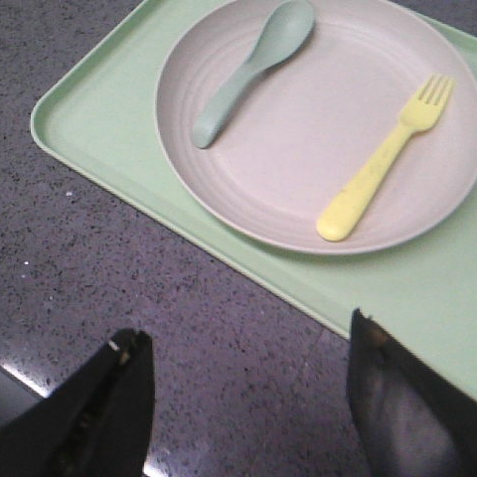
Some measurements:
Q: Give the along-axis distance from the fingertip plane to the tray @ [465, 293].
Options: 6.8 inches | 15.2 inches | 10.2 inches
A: 6.8 inches
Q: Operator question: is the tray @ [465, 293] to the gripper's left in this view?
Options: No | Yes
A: No
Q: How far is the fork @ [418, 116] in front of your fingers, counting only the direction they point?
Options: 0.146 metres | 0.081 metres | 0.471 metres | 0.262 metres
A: 0.262 metres
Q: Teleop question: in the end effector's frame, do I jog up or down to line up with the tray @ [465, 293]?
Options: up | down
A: down
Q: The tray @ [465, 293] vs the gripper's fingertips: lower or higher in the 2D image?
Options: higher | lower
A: higher
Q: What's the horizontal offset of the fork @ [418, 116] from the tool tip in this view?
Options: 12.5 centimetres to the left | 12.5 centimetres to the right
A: 12.5 centimetres to the right
